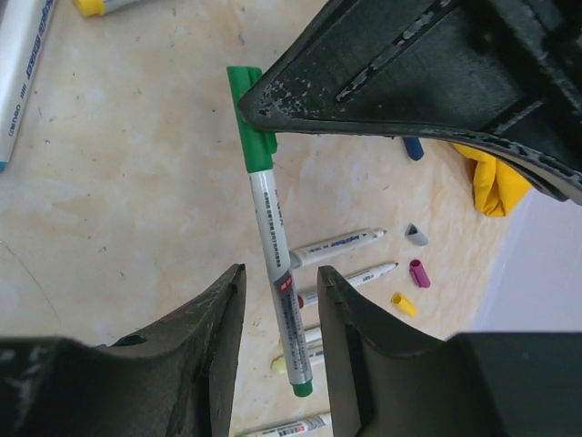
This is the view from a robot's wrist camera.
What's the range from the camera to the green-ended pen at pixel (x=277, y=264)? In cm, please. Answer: Roughly 14.4 cm.
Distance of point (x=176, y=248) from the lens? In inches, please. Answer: I'd say 7.8 in.
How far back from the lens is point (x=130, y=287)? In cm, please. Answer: It's 18.6 cm away.
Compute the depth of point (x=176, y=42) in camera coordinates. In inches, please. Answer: 6.7 in, roughly.
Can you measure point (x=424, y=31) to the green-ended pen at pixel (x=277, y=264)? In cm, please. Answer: About 9.5 cm, straight-line.
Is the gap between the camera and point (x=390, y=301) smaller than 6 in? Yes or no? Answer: No.
